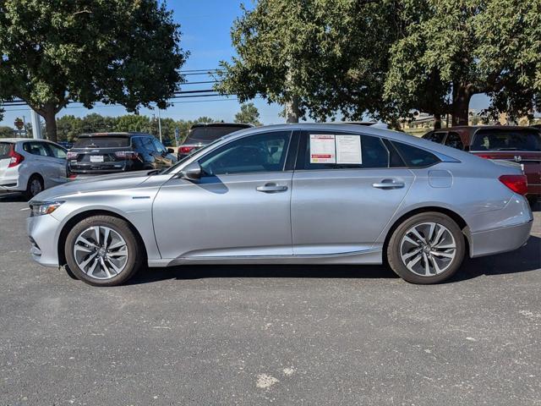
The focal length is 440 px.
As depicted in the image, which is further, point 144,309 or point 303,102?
point 303,102

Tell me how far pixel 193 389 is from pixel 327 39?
1020 centimetres

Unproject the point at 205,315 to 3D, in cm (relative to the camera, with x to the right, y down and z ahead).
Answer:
(-55, 96, 377)

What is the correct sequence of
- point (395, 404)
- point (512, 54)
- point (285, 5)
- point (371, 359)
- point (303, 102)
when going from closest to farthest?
point (395, 404) < point (371, 359) < point (512, 54) < point (285, 5) < point (303, 102)

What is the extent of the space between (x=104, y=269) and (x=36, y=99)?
13395mm

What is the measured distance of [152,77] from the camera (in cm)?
1672

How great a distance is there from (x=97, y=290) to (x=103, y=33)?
13364 millimetres

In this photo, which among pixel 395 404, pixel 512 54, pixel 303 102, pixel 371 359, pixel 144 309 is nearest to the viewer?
pixel 395 404

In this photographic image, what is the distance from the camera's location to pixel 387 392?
104 inches

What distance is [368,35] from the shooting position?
38.9 feet

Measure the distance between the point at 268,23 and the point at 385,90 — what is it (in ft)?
14.2

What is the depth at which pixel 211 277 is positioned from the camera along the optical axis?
15.5 ft

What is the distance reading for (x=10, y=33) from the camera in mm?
13938

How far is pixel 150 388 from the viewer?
2.72m

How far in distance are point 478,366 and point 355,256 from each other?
1628mm

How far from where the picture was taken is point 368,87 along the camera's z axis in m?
14.1

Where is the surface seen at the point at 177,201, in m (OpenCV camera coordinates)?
(-0.90, -0.01, 4.27)

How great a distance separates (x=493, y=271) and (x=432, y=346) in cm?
212

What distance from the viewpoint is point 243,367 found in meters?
2.96

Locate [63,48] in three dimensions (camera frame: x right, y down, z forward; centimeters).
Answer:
(-658, -491, 1404)

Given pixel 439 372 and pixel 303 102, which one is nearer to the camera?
pixel 439 372

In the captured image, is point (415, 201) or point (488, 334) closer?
point (488, 334)

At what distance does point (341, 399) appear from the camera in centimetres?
260
